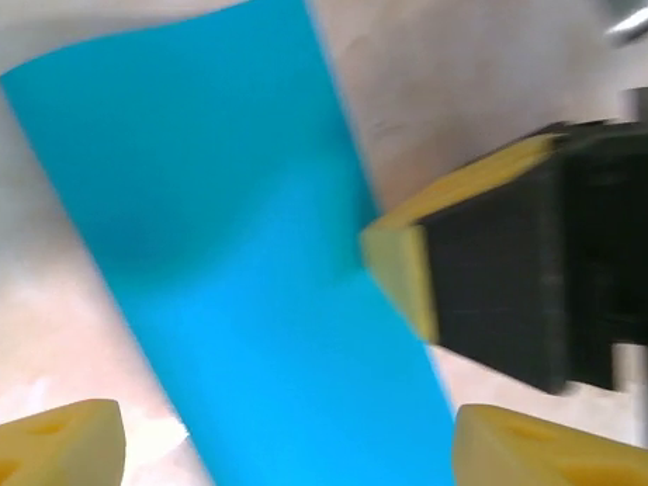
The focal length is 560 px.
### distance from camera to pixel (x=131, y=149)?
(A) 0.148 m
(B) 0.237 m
A

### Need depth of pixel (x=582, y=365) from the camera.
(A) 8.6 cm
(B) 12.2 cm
B

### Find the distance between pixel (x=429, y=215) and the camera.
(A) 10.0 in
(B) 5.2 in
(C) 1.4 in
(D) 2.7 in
B

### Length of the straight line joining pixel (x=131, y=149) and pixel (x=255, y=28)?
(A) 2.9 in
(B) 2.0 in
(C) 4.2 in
B

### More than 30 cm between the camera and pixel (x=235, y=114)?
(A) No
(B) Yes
A

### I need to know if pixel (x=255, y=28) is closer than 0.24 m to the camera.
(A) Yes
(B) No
A

